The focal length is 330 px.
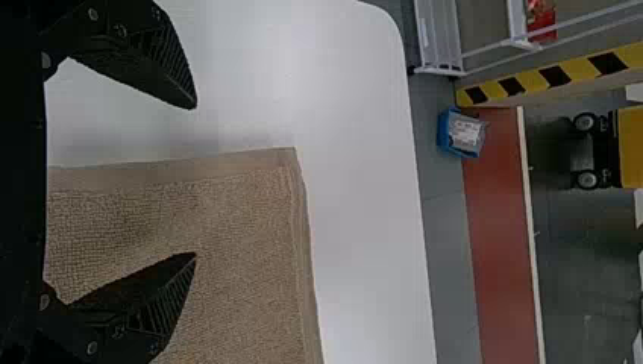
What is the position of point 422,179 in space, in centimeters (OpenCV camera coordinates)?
(52.9, -0.5, 172.5)

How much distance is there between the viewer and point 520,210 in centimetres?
243.9

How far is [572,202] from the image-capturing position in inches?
124.39

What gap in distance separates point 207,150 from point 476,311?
87.19 inches

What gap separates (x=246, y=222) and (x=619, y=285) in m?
5.519

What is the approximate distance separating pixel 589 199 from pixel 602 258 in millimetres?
767

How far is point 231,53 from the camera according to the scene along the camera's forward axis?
0.794ft

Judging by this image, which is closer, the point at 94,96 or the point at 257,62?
the point at 94,96

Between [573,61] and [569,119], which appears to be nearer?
[573,61]

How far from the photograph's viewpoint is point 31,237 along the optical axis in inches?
3.61

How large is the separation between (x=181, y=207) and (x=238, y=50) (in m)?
0.124

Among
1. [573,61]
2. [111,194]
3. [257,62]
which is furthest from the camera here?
[573,61]

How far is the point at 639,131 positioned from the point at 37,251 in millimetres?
4007

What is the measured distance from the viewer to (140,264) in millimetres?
193

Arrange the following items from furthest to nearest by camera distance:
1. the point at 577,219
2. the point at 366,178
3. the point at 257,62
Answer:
the point at 577,219 > the point at 366,178 > the point at 257,62

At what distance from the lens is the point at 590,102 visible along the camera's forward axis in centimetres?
365.4

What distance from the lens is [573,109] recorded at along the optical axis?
3313 millimetres

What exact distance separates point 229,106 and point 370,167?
150mm

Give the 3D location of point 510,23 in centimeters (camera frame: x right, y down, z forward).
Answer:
(77.7, -64.8, 133.9)

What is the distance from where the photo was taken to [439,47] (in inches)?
66.93

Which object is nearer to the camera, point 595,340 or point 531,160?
point 531,160

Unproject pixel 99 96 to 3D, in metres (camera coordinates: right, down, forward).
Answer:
(-0.131, -0.050, 0.191)

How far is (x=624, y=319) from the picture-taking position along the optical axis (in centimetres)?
407.3
